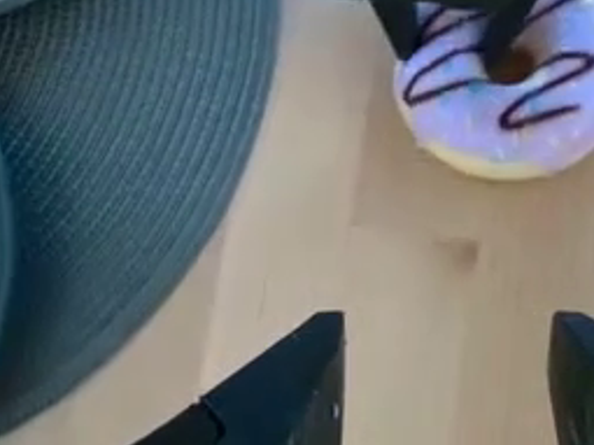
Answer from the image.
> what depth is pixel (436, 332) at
Somewhere near 27.0 cm.
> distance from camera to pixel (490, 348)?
Close to 26.5 cm.
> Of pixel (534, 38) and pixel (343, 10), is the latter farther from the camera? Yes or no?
Yes.
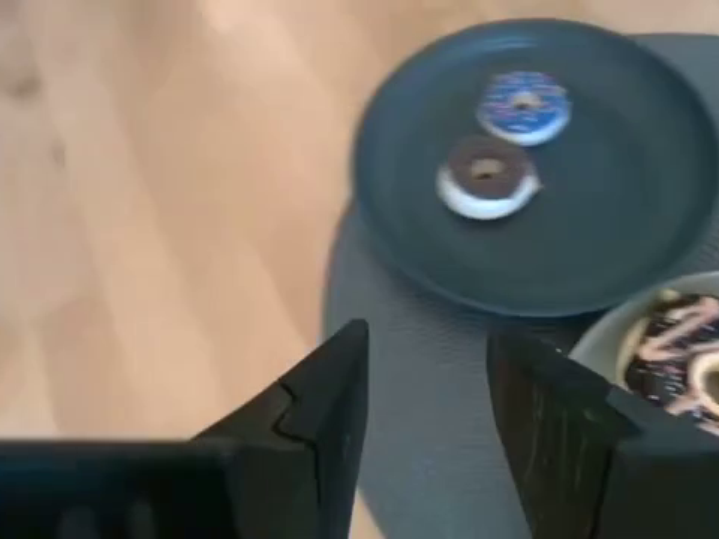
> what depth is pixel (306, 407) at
Somewhere near 6.6 cm.
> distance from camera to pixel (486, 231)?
Close to 26.6 cm.
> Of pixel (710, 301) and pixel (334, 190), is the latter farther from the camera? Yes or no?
Yes.
